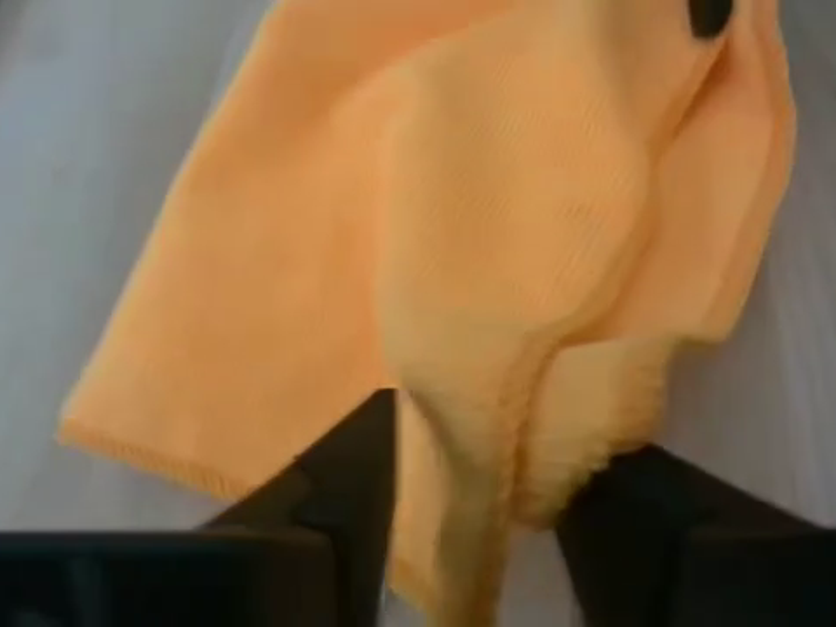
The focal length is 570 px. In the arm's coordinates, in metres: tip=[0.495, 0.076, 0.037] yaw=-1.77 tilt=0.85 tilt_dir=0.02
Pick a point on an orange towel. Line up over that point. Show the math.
Orange towel: at (476, 443)
Where the gripper would land: (469, 416)
Error right in the image: about 0.003 m
Error up in the image: about -0.009 m
Image right, in the arm's axes = (cos(yaw), sin(yaw)) = (cos(-1.77), sin(-1.77)) = (-0.198, -0.980)
Image up, in the arm's axes = (-sin(yaw), cos(yaw)) = (0.980, -0.198)
Move = error right * image right + error up * image up = 0.003 * (-0.198, -0.980) + (-0.009) * (0.980, -0.198) = (-0.009, -0.001) m
New position = tip + move = (0.495, 0.076) + (-0.009, -0.001) = (0.486, 0.075) m
Length of the move = sqrt((-0.009)^2 + (-0.001)^2) = 0.009 m
Lined up to begin with (within 0.02 m)? 0.009 < 0.02, so yes
